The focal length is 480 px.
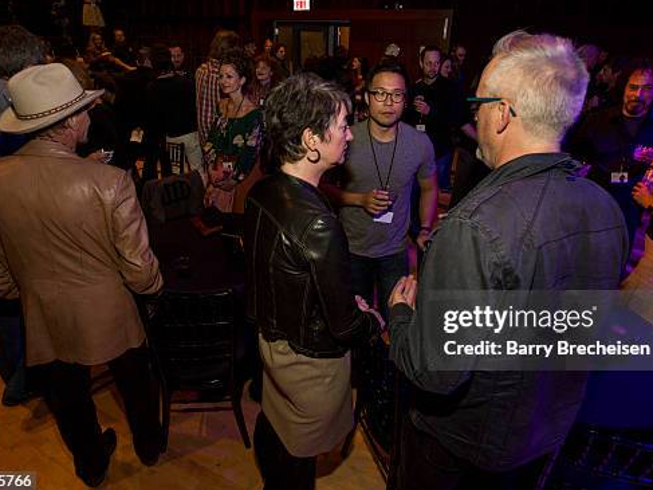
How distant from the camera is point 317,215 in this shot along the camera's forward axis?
1.58m

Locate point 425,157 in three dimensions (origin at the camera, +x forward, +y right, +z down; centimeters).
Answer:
(288, 60, -53)

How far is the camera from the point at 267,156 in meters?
1.88

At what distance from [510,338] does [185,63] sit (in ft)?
50.7

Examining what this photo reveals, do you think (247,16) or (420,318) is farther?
(247,16)

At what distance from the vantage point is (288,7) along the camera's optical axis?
1288cm

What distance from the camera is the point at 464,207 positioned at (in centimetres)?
120

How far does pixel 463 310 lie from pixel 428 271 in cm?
14

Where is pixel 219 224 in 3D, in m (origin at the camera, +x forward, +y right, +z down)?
(3.30, -0.72, -0.14)

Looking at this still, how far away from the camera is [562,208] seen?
1184 millimetres

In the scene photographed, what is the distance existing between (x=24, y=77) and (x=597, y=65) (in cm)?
914

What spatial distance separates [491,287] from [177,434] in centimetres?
234

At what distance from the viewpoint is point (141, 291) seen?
216cm

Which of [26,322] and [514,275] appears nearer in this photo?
[514,275]

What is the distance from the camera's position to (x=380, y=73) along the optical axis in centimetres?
275

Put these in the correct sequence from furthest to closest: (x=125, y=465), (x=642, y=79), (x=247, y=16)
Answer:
(x=247, y=16)
(x=642, y=79)
(x=125, y=465)

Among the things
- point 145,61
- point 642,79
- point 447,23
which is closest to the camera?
point 642,79

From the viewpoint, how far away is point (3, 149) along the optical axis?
9.14ft

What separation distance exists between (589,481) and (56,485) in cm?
249

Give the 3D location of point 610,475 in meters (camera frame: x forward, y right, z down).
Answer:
(1.40, 0.86, 0.70)

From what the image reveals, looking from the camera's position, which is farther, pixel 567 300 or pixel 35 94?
pixel 35 94

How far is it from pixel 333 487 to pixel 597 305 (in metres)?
1.76

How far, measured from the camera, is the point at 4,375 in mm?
3074
